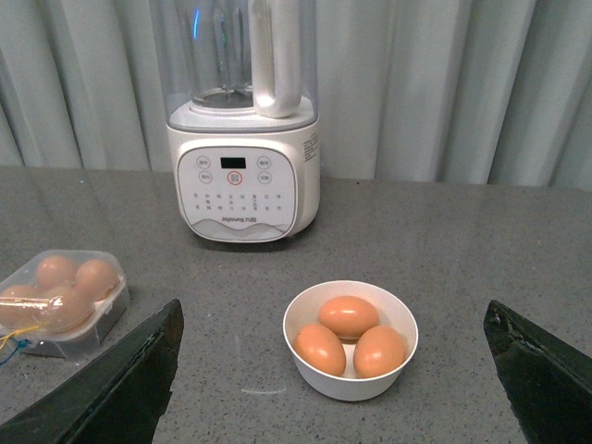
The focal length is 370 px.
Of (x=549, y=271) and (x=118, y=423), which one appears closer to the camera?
(x=118, y=423)

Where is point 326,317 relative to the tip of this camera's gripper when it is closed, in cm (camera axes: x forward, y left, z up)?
(25.1, -2.1, -6.4)

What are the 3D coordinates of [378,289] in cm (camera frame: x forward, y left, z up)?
(36.4, -8.1, -6.2)

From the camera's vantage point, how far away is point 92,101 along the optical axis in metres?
0.672

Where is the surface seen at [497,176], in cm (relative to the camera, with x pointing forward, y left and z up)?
(73.8, -40.5, 10.2)

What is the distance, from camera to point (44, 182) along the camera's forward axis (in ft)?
2.396

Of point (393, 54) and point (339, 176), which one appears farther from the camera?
point (339, 176)

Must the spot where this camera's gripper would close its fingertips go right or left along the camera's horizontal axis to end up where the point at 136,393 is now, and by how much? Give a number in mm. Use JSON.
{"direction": "left", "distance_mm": 41}

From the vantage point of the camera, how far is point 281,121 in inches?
17.18

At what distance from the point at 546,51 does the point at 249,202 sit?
56.4 cm

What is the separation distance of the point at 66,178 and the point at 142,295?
462 mm

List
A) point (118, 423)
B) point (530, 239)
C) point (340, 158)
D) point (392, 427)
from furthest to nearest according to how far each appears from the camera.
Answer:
point (340, 158)
point (530, 239)
point (392, 427)
point (118, 423)

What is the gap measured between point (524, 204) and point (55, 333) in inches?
26.94

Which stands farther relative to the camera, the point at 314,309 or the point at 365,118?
the point at 365,118

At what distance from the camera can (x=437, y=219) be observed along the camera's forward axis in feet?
1.905

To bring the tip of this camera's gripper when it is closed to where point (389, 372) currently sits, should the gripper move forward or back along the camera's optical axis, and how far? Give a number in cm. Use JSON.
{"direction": "forward", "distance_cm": 19.7}

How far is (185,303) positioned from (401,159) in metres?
0.497

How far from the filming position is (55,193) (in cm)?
68.7

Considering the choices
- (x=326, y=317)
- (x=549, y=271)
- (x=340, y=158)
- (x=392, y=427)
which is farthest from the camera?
(x=340, y=158)

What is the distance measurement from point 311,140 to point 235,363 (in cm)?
27.3

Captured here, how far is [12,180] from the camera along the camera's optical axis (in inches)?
29.23

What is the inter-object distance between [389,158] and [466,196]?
160mm

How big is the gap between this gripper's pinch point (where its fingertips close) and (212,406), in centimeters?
25.9

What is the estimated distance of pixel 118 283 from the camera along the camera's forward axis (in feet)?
1.323

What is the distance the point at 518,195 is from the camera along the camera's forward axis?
649mm

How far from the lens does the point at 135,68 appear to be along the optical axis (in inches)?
26.27

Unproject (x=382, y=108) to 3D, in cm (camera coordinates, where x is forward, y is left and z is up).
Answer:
(67.8, -15.8, 21.8)
